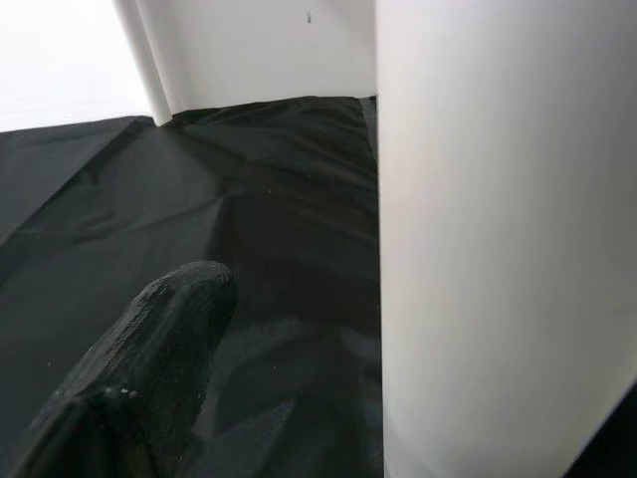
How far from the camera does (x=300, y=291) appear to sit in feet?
0.80

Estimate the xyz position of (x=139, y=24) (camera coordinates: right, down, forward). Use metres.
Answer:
(-0.202, -0.238, 0.454)

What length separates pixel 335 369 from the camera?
19.5 centimetres

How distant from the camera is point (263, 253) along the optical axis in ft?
0.90

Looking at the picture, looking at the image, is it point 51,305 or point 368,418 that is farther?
point 51,305

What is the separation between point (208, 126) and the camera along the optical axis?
517mm

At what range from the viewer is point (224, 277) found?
90mm

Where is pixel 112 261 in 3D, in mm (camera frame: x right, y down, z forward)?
(-142, 18, 278)

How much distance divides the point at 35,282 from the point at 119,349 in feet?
0.83

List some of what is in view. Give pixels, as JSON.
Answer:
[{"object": "leg", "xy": [498, 229]}]

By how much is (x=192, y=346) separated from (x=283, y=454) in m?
0.11

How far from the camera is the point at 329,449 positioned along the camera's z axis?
16.3 cm

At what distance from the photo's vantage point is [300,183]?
0.37 metres

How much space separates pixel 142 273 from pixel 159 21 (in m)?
0.34

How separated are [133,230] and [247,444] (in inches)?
8.06

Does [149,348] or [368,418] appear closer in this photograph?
[149,348]

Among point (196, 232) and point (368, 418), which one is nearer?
point (368, 418)

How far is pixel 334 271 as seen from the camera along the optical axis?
25.6cm
